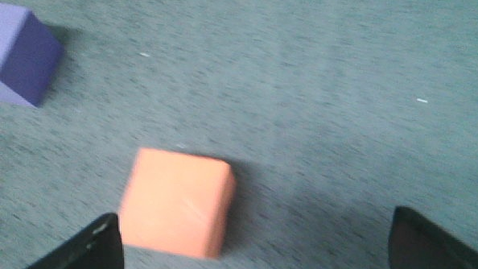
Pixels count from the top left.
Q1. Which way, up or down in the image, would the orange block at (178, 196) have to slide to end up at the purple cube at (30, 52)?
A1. up

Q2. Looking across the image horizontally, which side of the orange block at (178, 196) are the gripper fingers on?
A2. right

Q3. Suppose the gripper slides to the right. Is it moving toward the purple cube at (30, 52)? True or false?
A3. false

